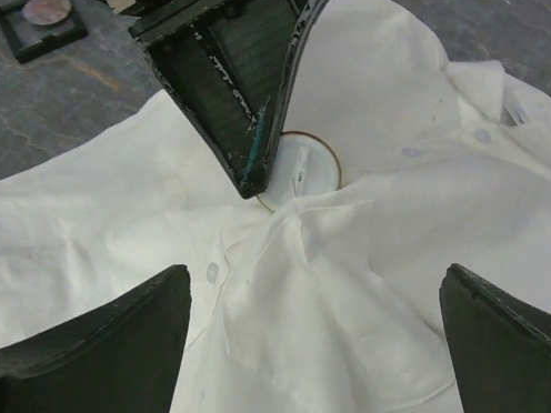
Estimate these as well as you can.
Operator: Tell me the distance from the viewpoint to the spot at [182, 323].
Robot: 5.5 inches
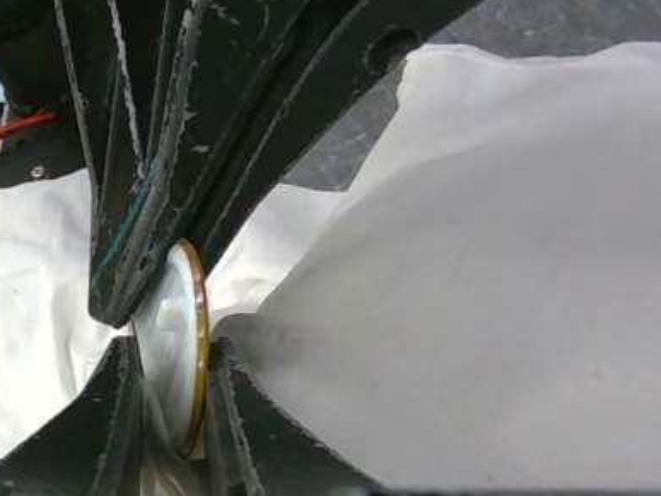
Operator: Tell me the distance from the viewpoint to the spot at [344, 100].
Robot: 5.1 inches
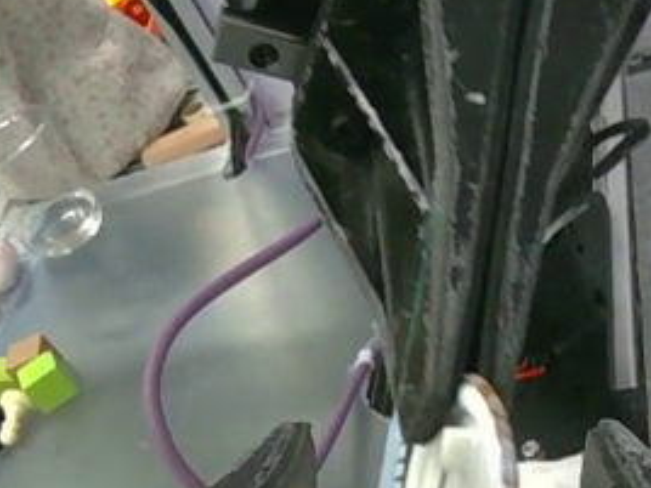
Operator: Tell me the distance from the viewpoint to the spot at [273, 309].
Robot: 25.9 inches
